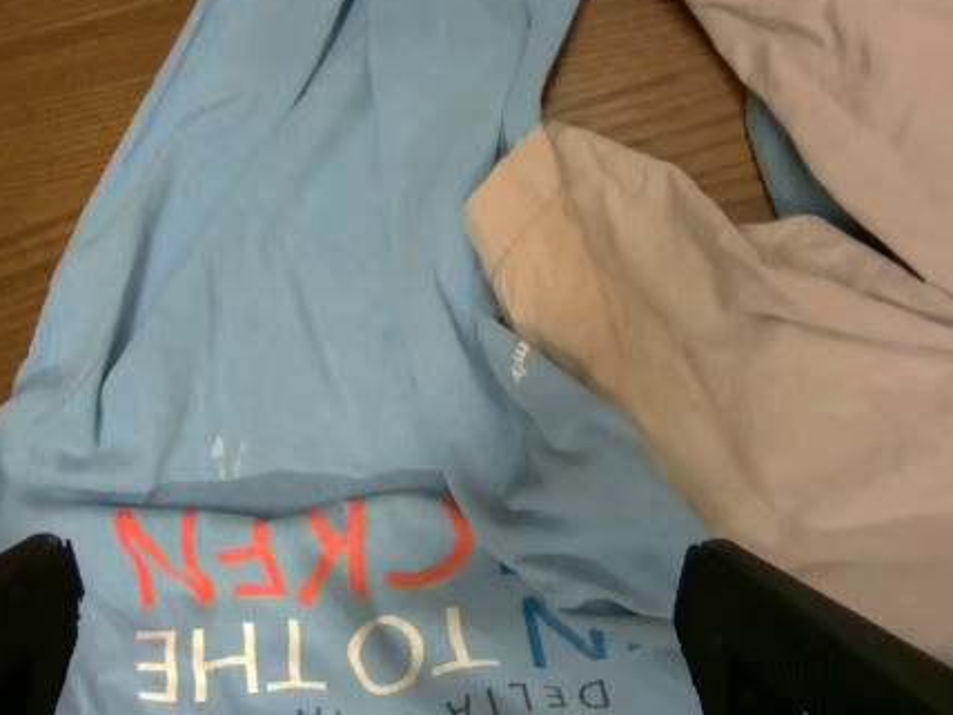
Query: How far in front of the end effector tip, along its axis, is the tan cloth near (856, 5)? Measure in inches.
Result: 9.8 inches
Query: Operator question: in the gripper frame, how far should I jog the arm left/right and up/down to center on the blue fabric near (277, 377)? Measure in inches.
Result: left: 2.1 inches; down: 4.4 inches
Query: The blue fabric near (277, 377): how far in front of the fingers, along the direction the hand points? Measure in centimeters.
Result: 24.8 centimeters
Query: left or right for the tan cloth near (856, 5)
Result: right
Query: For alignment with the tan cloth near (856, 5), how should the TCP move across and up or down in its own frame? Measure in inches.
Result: right: 7.7 inches; up: 2.5 inches
